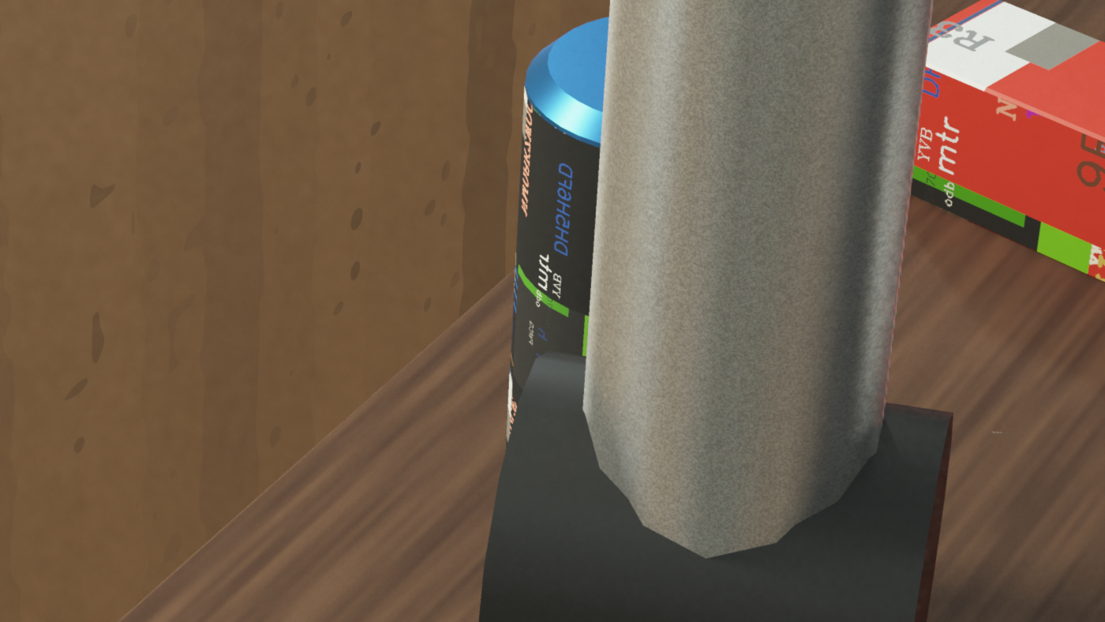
Ranking point (95, 266) and point (657, 524) by distance from the camera, which comes out farther? Return JSON.
Answer: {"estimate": "point (95, 266)"}
How far off is point (861, 27) from whoever took this picture? (Unit: meters) Return JSON.
Answer: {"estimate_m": 0.534}
So how far away from us is point (182, 378) in this picture? (Unit: meters) Return JSON.
Answer: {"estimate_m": 1.359}
